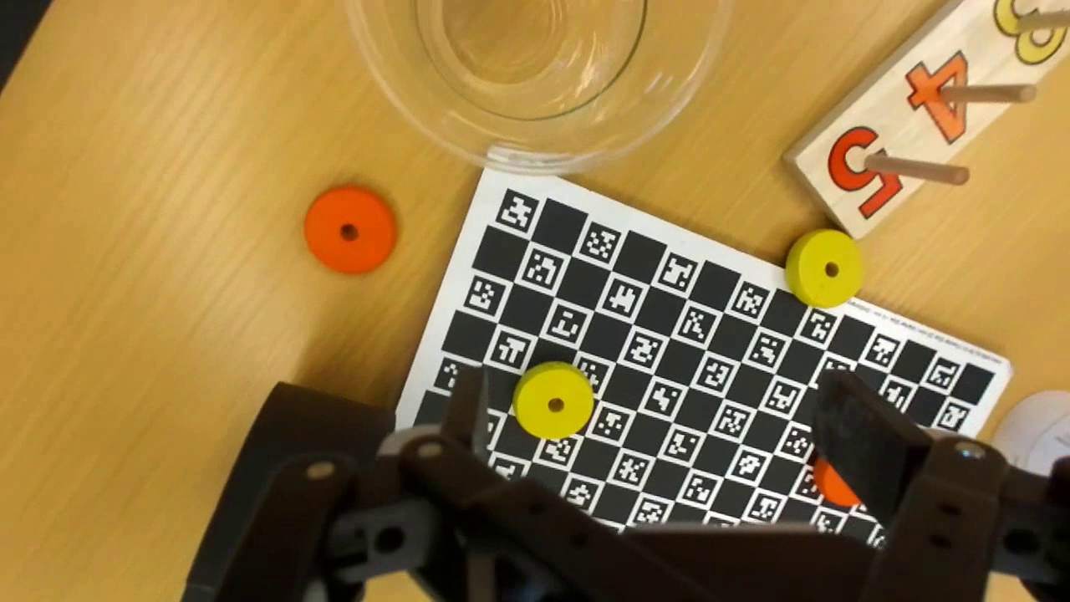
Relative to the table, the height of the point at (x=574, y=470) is 16 millimeters.
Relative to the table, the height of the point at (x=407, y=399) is 15 millimeters.
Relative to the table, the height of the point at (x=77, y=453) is 0 millimeters.
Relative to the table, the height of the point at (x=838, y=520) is 15 millimeters.
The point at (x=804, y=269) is 17 millimeters above the table.
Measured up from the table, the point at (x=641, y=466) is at 15 millimeters.
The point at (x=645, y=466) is 15 millimeters above the table.
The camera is 269 millimeters above the table.
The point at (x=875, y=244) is 0 millimeters above the table.
